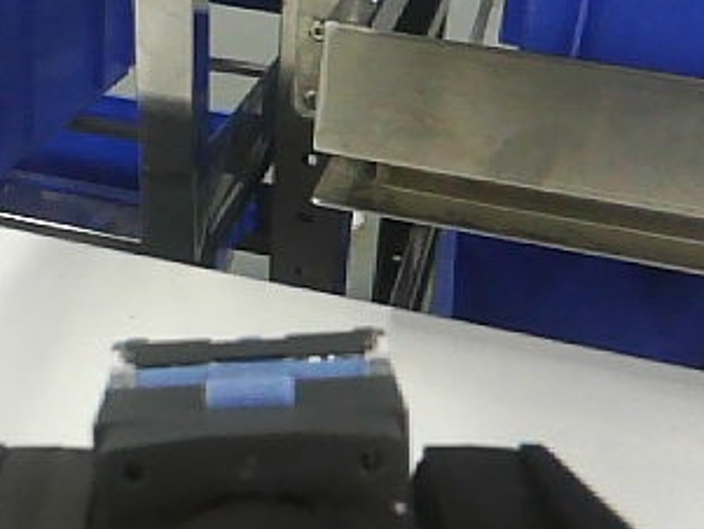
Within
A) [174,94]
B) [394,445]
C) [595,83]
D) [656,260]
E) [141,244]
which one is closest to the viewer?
[394,445]

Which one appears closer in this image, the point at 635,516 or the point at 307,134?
the point at 635,516

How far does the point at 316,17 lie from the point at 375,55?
0.475 ft

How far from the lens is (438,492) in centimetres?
11.5

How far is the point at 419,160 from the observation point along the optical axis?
57.9cm

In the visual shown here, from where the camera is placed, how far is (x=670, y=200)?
1.858 feet

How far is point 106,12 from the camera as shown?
0.94m

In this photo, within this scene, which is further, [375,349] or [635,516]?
[635,516]

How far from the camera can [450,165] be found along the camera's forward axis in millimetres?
577

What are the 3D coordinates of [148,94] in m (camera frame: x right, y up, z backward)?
(-0.127, 0.106, -0.711)

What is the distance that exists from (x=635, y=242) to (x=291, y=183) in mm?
260

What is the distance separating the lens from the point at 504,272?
1.19 metres

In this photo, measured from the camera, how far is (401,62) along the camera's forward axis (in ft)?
1.82

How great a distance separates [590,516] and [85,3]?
0.85 metres

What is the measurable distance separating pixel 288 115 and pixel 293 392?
62.5 centimetres

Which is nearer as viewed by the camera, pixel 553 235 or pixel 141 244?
pixel 553 235

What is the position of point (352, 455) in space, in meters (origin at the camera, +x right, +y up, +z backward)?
(0.000, -0.018, -0.111)

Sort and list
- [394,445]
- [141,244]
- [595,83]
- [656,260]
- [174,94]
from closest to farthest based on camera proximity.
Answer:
1. [394,445]
2. [595,83]
3. [656,260]
4. [174,94]
5. [141,244]

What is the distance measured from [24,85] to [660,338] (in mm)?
704

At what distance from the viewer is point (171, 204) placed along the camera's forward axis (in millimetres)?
769

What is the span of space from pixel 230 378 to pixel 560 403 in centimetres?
51.5

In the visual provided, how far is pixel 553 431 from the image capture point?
1.962 feet

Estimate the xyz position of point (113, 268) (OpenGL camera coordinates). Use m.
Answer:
(-0.140, -0.002, -0.671)
